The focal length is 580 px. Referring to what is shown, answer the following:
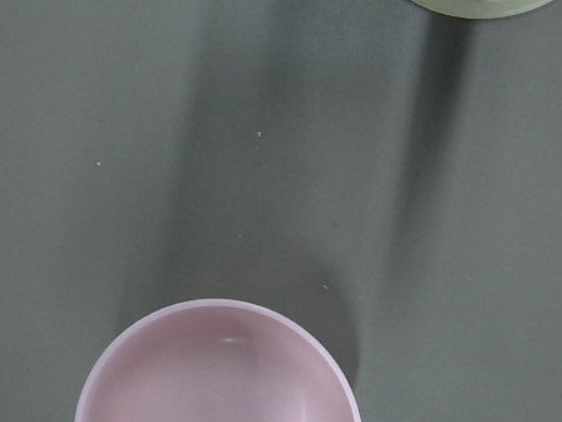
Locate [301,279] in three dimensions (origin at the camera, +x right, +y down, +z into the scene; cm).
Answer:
(1.1, 3.8, 31.8)

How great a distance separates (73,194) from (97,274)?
0.047 meters

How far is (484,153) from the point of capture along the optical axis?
12.39 inches

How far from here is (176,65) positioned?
0.322m

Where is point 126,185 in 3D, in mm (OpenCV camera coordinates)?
(-87, -14, 322)

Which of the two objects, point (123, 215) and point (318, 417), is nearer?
point (318, 417)

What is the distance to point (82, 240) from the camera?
322 mm

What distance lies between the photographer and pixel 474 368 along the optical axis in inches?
12.31

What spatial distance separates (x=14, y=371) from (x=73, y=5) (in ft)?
0.684

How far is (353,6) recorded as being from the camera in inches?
12.57

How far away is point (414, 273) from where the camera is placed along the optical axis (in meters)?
0.315

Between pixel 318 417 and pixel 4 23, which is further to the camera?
pixel 4 23

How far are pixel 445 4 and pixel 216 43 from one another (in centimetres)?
12.4

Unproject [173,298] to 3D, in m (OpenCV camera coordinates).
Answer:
(-0.060, 0.049, 0.320)

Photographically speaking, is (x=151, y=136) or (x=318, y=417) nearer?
(x=318, y=417)

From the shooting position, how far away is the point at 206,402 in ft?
1.015

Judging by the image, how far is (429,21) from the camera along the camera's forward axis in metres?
0.317

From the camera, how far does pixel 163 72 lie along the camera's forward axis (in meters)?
0.323

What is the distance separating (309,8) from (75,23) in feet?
0.426

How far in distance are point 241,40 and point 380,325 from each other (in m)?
0.174

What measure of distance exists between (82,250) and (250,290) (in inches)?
3.83
